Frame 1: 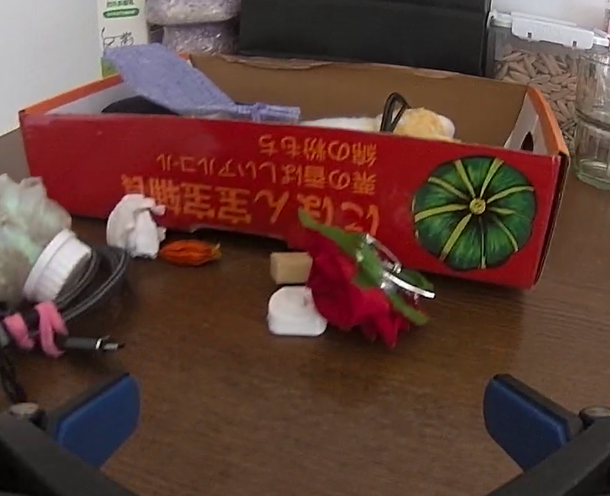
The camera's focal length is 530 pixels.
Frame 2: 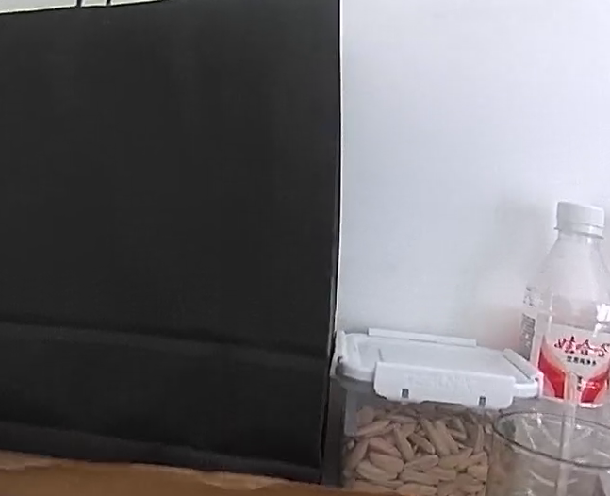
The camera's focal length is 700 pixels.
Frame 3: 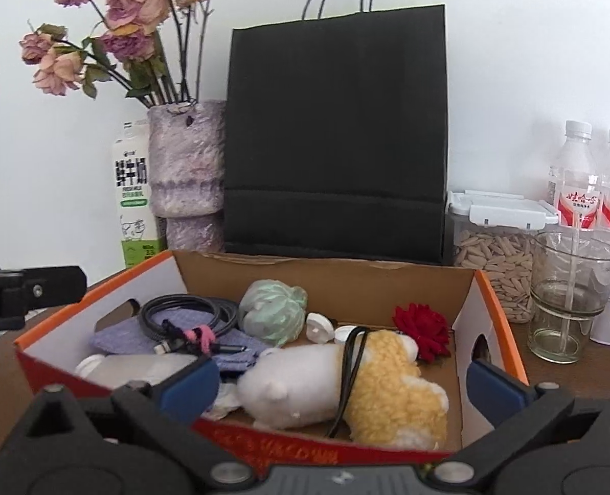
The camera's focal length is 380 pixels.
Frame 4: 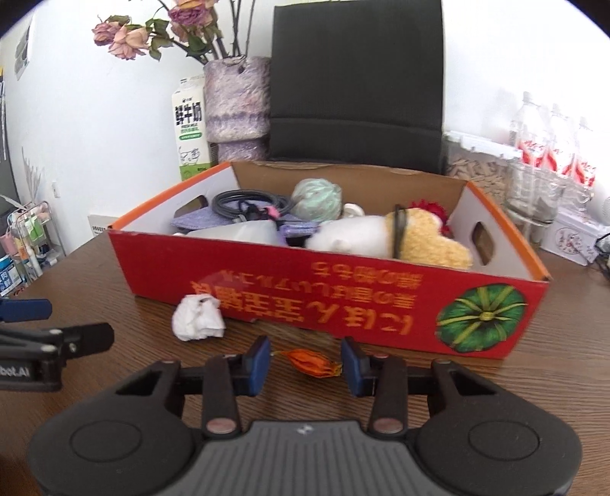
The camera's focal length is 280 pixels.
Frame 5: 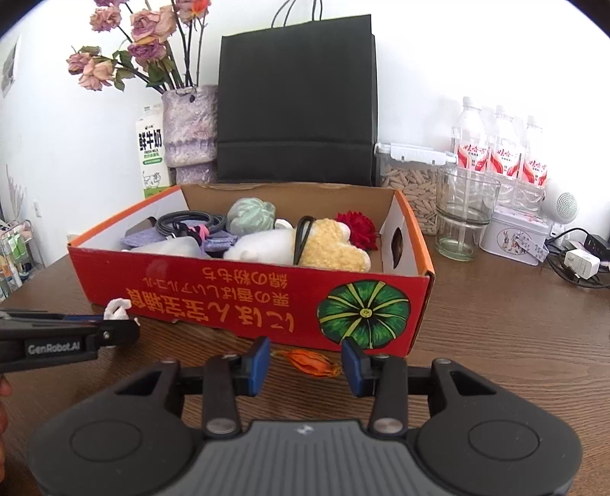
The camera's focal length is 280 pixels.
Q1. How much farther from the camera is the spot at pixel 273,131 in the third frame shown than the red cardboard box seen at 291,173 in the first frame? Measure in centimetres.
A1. 14.6 centimetres

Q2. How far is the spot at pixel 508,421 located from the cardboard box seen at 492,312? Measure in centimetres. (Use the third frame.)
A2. 21.0 centimetres

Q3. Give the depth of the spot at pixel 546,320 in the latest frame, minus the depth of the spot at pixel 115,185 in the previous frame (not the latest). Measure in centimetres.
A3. -55.1 centimetres

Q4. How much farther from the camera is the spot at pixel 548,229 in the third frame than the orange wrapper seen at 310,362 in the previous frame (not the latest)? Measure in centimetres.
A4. 14.8 centimetres

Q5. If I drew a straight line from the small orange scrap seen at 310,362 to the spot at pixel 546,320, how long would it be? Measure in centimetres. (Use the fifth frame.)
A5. 25.2 centimetres

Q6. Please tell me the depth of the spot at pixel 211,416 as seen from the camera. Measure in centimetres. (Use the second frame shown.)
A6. 38.1 centimetres

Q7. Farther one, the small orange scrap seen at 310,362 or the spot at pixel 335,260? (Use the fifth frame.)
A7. the spot at pixel 335,260

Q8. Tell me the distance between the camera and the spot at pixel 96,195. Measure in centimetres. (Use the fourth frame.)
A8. 83.7 centimetres

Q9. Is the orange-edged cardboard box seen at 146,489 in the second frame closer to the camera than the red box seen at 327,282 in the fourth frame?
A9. nope

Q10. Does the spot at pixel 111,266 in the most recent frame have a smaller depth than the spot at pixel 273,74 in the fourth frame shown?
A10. yep

